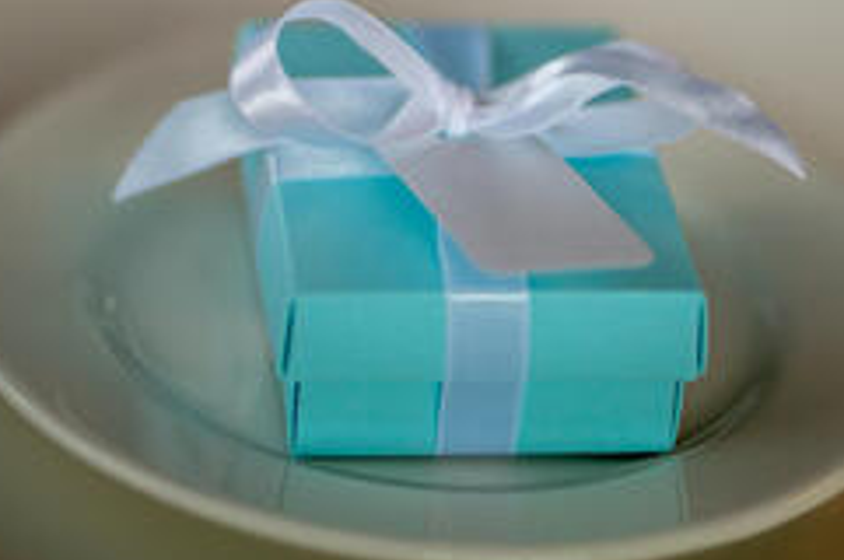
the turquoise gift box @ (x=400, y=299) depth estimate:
452 millimetres
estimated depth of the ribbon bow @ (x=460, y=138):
481 millimetres
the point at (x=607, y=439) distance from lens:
460 millimetres
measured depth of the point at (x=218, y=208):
511 millimetres
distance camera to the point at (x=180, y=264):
496 millimetres
